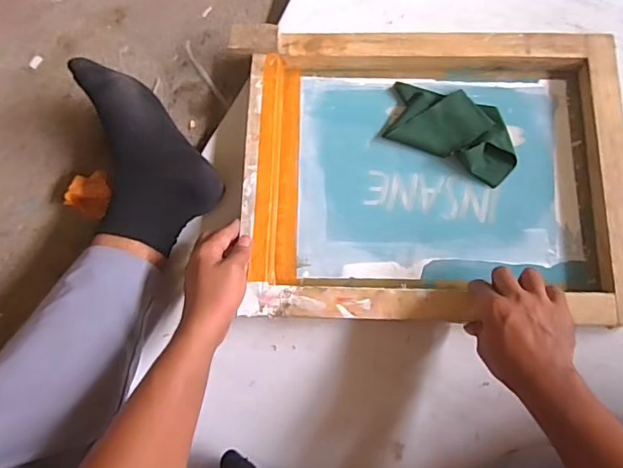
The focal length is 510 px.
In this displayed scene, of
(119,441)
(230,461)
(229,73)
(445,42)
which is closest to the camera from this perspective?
(119,441)

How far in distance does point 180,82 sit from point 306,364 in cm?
43.2

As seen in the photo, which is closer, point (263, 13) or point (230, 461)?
point (230, 461)

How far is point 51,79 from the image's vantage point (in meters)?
0.76

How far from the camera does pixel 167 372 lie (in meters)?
0.49

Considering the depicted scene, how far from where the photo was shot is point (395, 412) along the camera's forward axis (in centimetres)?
62.3

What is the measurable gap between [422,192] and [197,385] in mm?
349

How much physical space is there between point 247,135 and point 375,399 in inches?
14.38

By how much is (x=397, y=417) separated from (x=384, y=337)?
9.4 centimetres

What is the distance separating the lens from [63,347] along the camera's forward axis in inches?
21.68

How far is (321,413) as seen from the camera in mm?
634

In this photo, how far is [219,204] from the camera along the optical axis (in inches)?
26.79

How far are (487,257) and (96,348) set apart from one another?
1.501 feet

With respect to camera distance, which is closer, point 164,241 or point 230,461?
point 230,461

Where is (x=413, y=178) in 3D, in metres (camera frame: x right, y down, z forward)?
(0.132, -0.071, 0.652)

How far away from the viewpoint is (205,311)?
0.54m

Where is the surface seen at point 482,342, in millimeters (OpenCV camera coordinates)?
(181, 114, 537)

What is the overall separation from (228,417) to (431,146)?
419 millimetres

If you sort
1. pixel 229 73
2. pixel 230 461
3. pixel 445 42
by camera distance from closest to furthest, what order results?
pixel 230 461
pixel 445 42
pixel 229 73

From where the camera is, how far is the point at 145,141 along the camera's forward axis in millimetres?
637

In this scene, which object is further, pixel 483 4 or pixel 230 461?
pixel 483 4

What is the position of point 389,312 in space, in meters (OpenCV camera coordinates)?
(0.093, 0.091, 0.599)

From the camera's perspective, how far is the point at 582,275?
0.61 meters
